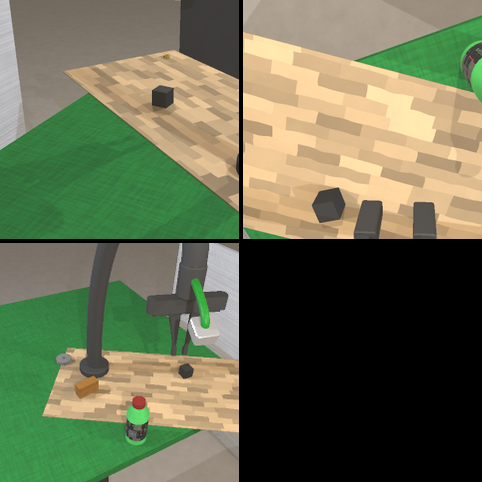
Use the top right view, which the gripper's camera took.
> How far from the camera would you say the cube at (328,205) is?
Roughly 39.3 cm from the viewpoint.
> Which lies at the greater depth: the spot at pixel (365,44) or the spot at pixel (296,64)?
The spot at pixel (365,44) is farther.
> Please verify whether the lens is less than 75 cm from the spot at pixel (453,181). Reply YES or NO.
YES.
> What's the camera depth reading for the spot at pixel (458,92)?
About 32.9 cm from the camera.
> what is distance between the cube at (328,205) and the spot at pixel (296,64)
approx 18.9 cm
